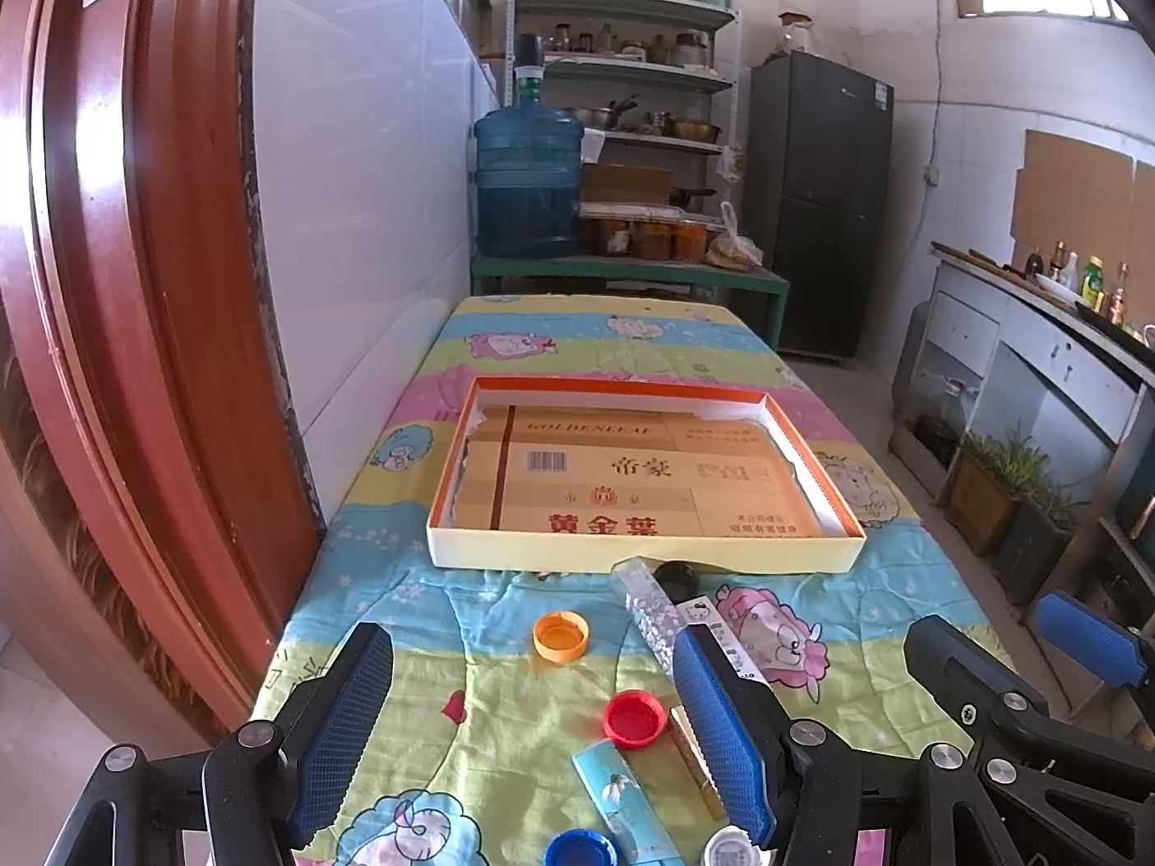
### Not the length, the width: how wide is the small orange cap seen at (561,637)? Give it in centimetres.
3.2 centimetres

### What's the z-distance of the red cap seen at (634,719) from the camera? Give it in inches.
9.5 inches

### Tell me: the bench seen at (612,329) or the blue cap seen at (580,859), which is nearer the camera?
the blue cap

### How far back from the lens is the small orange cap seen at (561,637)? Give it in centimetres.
28.2 centimetres

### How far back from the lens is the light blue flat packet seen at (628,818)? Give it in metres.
0.191 metres

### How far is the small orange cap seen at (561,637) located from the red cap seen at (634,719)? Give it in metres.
0.065 metres

